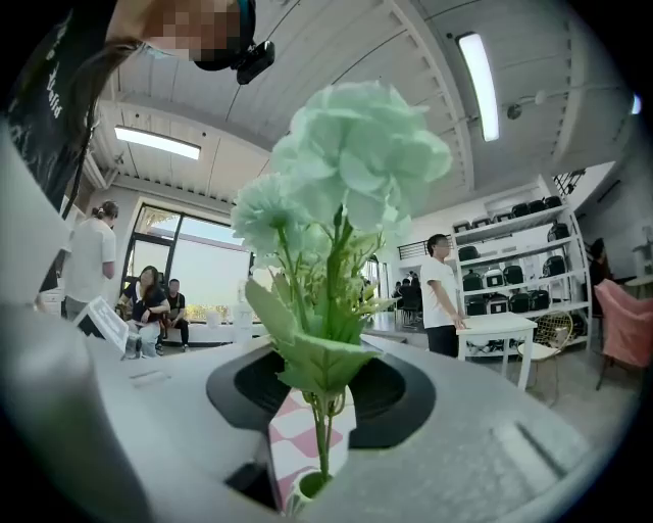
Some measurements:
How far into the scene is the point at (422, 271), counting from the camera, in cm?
130.0 cm or so.
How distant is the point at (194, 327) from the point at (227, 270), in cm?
They're about 133.0 cm apart.
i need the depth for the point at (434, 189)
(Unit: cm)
That's 235.2 cm.
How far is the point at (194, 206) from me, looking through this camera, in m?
I'd estimate 2.424 m.
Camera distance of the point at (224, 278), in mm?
Somewhere near 2950 mm.
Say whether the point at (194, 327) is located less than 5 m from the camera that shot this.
Yes.
